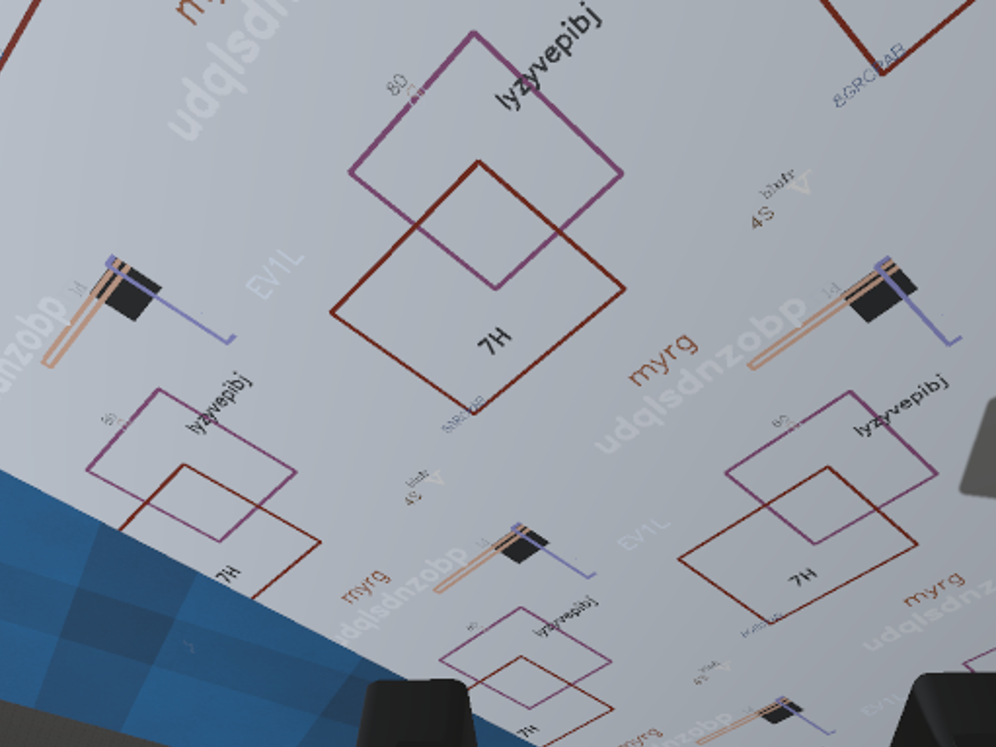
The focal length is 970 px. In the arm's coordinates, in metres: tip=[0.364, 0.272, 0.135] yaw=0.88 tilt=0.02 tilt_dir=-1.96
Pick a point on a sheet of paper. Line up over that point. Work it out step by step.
Sheet of paper: pixel (622, 350)
Spot straight below the gripper: (660, 379)
Offset right in the image ≈ -0.007 m
Offset up in the image ≈ 0.006 m
Image right, in the arm's axes = (cos(yaw), sin(yaw)) = (cos(0.88), sin(0.88)) = (0.637, 0.771)
Image up, in the arm's axes = (-sin(yaw), cos(yaw)) = (-0.771, 0.637)
Move = offset right × image right + offset up × image up = -0.007 × (0.637, 0.771) + 0.006 × (-0.771, 0.637) = (-0.009, -0.002) m
Goal = tip + move = (0.364, 0.272) + (-0.009, -0.002) = (0.355, 0.270) m
Distance to move = √((-0.009)² + (-0.002)²) = 0.009 m
Lined up already (within 0.02 m)? 0.009 < 0.02, so yes
